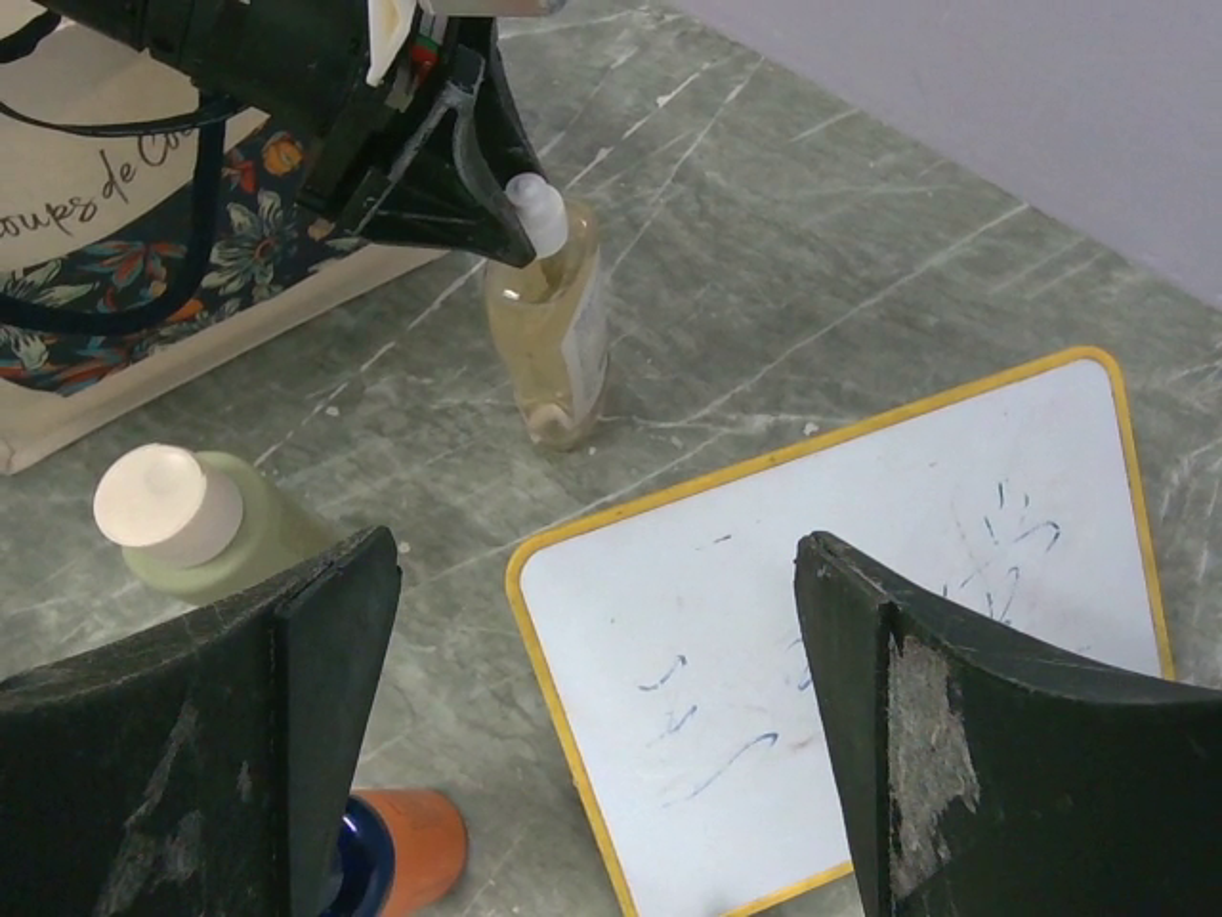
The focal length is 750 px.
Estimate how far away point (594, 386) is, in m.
0.441
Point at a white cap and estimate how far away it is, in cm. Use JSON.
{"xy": [163, 505], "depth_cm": 31.2}
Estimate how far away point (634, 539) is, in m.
0.321
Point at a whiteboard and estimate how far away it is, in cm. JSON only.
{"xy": [995, 488], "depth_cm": 34.6}
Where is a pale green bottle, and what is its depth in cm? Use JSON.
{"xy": [205, 530], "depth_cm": 32.0}
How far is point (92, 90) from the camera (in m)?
0.323
